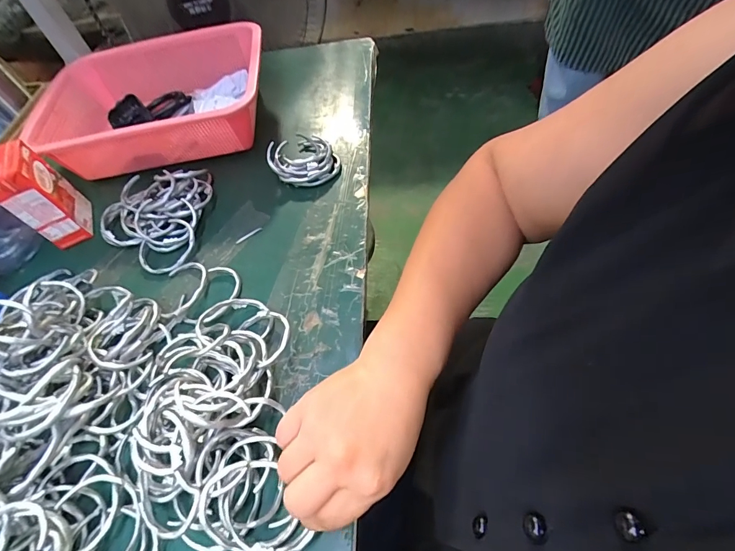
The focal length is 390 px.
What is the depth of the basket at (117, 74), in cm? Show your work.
Edge pixels: (22, 128), (259, 81)
Physical size ≈ 32.9 cm
Size in the image = √((259 − 22)² + (128 − 81)²) = 242 px
Distance = focal length × physical size ÷ size in the image = 390 × 32.9 ÷ 242 = 53.0 cm
